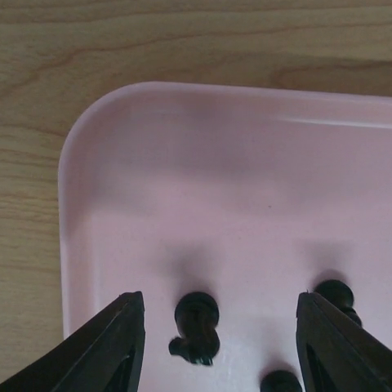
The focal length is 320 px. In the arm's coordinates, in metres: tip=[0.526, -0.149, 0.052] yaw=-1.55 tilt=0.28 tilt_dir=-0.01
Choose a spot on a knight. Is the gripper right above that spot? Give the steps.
Knight: pixel (196, 327)
Going straight down, the gripper lands at: (220, 272)
Error right in the picture ≈ -0.008 m
Error up in the picture ≈ -0.015 m
Picture right, in the arm's axes = (cos(yaw), sin(yaw)) = (cos(-1.55), sin(-1.55)) = (0.021, -1.000)
Picture up, in the arm's axes = (-sin(yaw), cos(yaw)) = (1.000, 0.021)
Move = error right * picture right + error up * picture up = -0.008 * (0.021, -1.000) + (-0.015) * (1.000, 0.021) = (-0.015, 0.008) m
Goal = tip + move = (0.526, -0.149) + (-0.015, 0.008) = (0.511, -0.141) m
Length of the move = sqrt((-0.015)^2 + 0.008^2) = 0.017 m
Lined up (within 0.02 m)? 0.017 < 0.02, so yes
